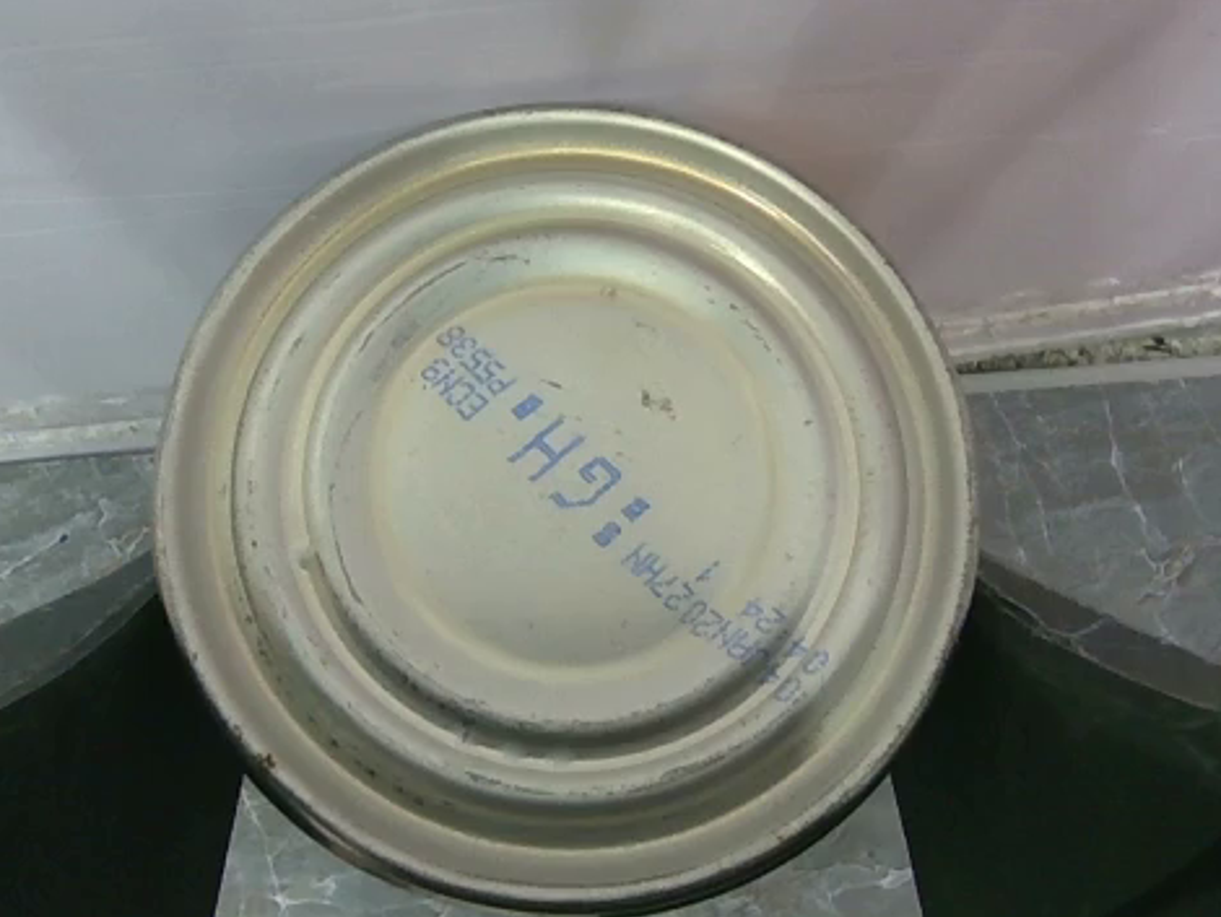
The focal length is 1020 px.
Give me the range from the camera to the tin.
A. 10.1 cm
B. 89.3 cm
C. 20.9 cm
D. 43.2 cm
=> A
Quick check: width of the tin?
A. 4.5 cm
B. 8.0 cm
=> B
